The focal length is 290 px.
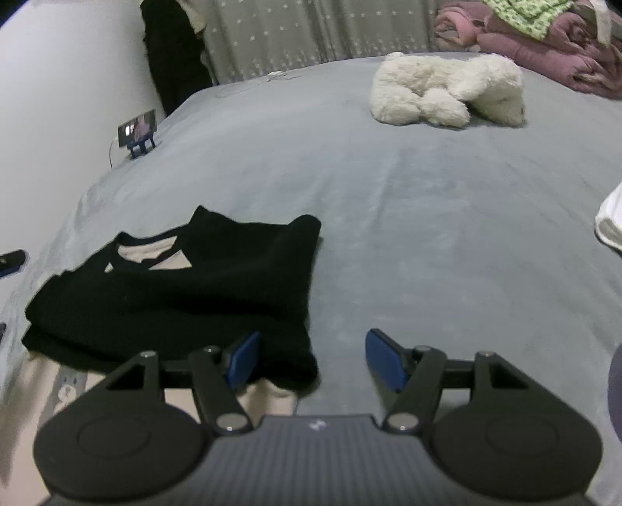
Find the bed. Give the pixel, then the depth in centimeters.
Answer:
[428, 234], 22.6 centimeters

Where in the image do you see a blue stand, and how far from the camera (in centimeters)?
[142, 147], 70.7 centimeters

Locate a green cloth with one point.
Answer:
[532, 15]

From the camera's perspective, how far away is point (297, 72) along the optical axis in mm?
1019

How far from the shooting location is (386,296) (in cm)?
19.5

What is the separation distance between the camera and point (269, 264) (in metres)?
0.20

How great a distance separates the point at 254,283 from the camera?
189 mm

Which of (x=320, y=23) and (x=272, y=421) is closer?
(x=272, y=421)

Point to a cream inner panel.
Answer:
(176, 262)

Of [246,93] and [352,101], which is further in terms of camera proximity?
[246,93]

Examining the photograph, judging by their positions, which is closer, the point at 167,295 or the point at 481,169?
the point at 167,295

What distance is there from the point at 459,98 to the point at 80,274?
60.7cm

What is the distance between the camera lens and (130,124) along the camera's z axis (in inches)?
26.99

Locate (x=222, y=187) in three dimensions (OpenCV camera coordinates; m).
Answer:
(-0.128, -0.111, 0.372)

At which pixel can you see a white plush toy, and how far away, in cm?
[447, 92], 36.4 cm

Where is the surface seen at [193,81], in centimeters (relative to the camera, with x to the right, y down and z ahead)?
(-88.2, -133.2, 161.0)

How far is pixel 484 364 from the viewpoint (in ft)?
0.26

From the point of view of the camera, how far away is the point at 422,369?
0.08 meters

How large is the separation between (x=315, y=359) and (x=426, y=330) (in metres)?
0.07

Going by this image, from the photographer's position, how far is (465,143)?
32.6cm

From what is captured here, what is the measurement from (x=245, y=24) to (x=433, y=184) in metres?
2.26

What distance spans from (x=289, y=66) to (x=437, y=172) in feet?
7.00
